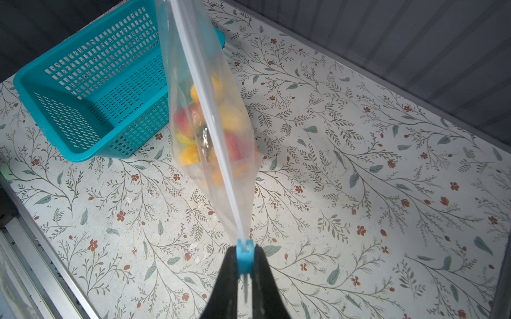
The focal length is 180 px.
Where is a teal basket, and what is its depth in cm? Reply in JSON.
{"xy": [93, 90], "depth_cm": 44.0}
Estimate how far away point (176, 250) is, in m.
0.328
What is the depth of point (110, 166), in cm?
38.8
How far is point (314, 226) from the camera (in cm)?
33.5
